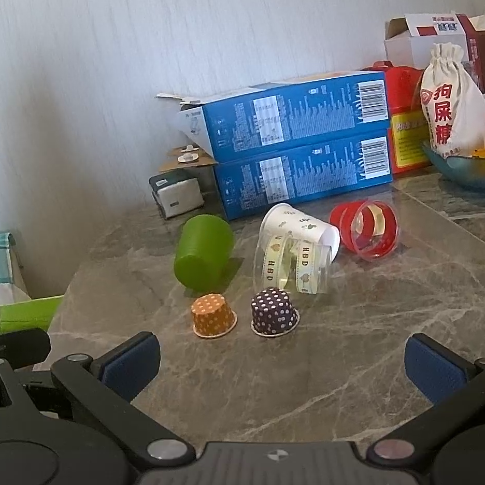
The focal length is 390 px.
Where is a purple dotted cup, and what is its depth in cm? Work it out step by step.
Pixel: (273, 312)
Edges: (275, 288), (275, 337)
Span in pixels = 337 - 288 = 49 px
True span ~ 4.9 cm
Distance from the camera = focal length * true span / span in pixels = 390 * 4.9 / 49 = 39.0 cm
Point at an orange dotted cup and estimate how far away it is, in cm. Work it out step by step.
Pixel: (214, 316)
Edges: (205, 295), (220, 337)
Span in pixels = sqrt((220 - 205)**2 + (337 - 295)**2) = 45 px
True span ~ 4.8 cm
Distance from the camera = focal length * true span / span in pixels = 390 * 4.8 / 45 = 41.6 cm
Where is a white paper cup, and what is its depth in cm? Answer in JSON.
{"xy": [299, 227], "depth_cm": 44.9}
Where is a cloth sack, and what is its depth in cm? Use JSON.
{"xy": [453, 106], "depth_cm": 51.9}
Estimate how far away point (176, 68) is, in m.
0.768
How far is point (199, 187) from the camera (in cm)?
80.0
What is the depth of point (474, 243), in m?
0.439
